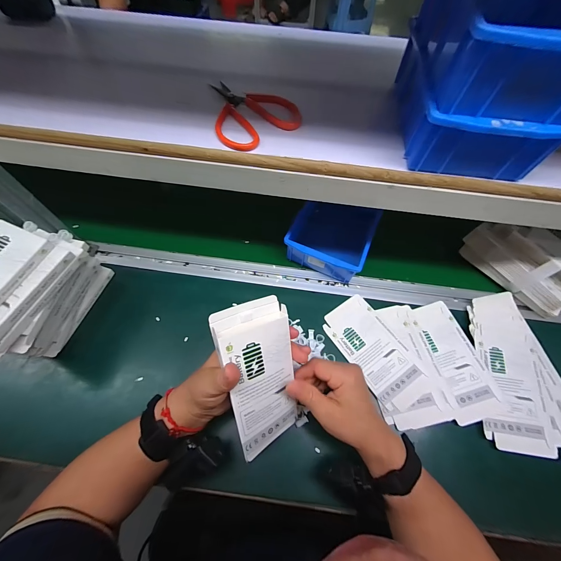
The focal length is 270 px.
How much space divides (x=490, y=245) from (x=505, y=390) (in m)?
0.233

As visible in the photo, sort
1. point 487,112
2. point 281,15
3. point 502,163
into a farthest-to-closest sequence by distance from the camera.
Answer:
point 281,15 → point 502,163 → point 487,112

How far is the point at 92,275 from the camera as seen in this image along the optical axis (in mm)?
438

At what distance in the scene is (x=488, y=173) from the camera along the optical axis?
283 mm

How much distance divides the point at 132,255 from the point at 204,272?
143 millimetres

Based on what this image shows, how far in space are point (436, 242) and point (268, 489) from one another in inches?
20.53

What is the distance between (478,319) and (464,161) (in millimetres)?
282

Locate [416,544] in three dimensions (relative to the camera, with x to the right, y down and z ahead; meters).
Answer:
(0.140, 0.272, 0.281)

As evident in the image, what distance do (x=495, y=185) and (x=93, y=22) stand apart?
2.036 ft

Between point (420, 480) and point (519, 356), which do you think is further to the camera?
point (519, 356)

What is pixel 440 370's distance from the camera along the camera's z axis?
0.411 metres

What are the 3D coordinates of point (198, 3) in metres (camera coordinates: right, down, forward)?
(-0.597, -2.024, 1.993)

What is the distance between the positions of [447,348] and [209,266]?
0.417 m

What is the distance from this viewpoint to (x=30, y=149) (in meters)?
0.369

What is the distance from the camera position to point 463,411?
1.266 feet

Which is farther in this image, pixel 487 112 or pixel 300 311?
pixel 300 311

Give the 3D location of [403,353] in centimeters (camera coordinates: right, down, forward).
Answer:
(18.8, 11.1, 41.7)

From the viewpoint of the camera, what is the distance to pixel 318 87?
0.461 metres

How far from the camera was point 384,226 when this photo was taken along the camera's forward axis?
61.7cm

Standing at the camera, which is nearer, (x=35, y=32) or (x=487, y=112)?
(x=487, y=112)

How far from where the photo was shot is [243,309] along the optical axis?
0.278 m

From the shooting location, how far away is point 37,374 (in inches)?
15.70

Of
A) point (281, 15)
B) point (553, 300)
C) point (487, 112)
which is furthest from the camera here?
point (281, 15)
